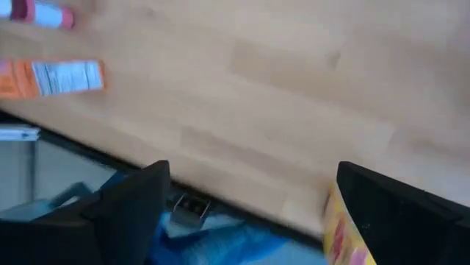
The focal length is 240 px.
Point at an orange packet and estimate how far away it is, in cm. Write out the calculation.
Pixel: (40, 77)
Endpoints: (51, 61), (53, 95)
Size in pixels = √((53 − 51)² + (95 − 61)²) = 34 px
Actual size ≈ 4.1 cm
Distance from the camera = focal length × actual size / size in pixels = 240 × 4.1 / 34 = 28.9 cm
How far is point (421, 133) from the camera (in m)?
0.287
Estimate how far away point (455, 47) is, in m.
0.257
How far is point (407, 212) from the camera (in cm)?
6.9
